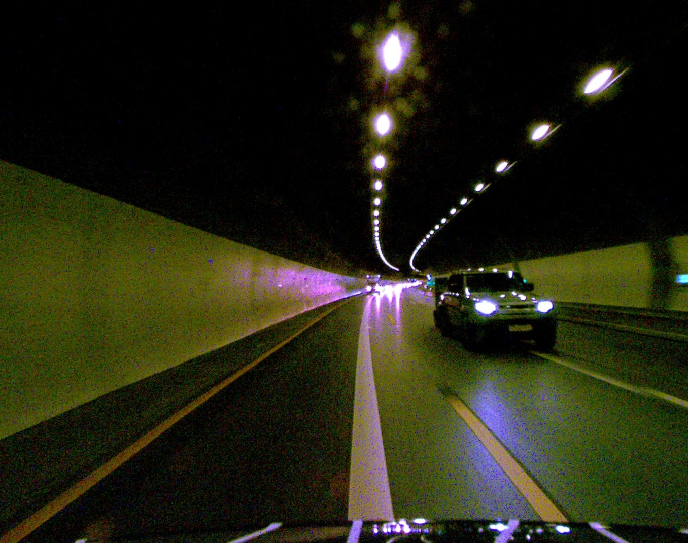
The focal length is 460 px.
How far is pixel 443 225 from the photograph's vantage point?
4895 centimetres

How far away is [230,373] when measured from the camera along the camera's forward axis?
8.94 m

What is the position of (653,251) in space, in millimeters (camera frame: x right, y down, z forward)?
(13731, -858, 19968)

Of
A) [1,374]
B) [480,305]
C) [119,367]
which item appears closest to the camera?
[1,374]

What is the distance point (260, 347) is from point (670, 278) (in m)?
17.2

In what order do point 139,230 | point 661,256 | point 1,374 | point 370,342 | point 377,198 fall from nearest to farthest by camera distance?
point 1,374
point 139,230
point 370,342
point 661,256
point 377,198

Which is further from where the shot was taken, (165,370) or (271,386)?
(165,370)

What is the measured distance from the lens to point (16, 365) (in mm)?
5503

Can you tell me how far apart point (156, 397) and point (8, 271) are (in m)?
2.75

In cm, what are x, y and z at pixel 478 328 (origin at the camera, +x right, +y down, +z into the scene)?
(350, 149, 1176)

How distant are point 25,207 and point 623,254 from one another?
79.6ft

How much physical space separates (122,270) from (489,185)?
81.3ft

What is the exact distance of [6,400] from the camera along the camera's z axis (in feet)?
17.2

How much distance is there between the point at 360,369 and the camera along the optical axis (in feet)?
29.7

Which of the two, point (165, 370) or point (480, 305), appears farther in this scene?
point (480, 305)

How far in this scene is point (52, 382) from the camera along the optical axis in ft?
19.7

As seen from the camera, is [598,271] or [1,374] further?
[598,271]

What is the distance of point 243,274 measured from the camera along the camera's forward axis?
51.2 ft

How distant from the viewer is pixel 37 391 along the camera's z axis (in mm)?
5721

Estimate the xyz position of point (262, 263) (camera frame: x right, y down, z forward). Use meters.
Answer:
(-3.12, -0.27, 18.09)

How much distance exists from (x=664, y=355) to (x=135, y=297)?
10114 millimetres

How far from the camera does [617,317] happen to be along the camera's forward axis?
43.2 ft

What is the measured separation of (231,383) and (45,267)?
3.45m
